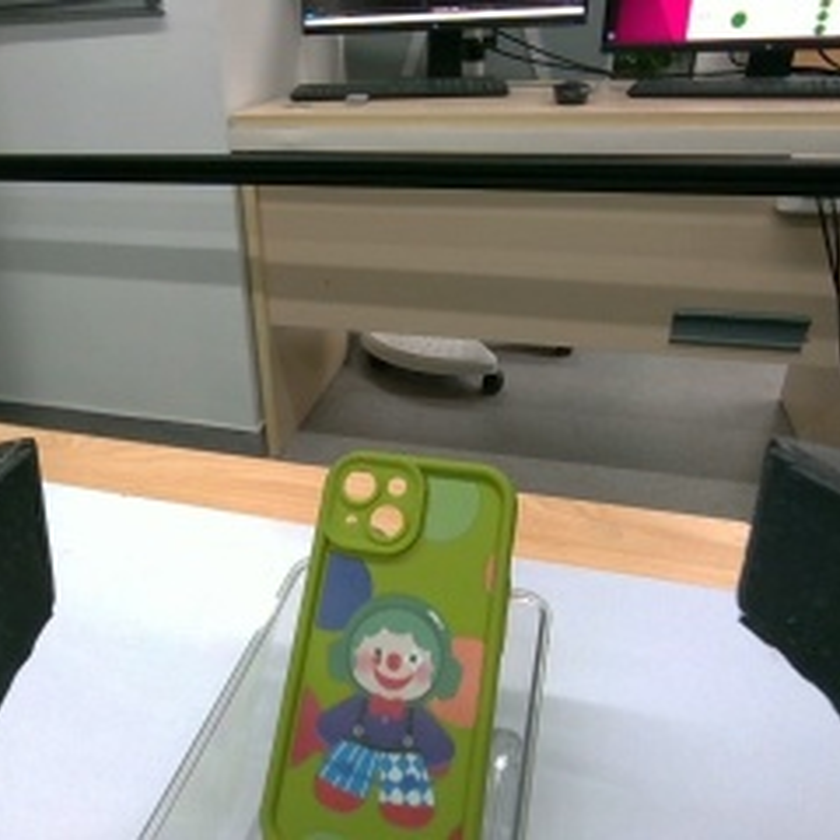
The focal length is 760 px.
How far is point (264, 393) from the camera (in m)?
1.687
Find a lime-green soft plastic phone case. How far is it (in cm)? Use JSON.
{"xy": [376, 775], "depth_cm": 26.3}
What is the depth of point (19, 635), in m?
0.086
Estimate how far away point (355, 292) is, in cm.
152.0
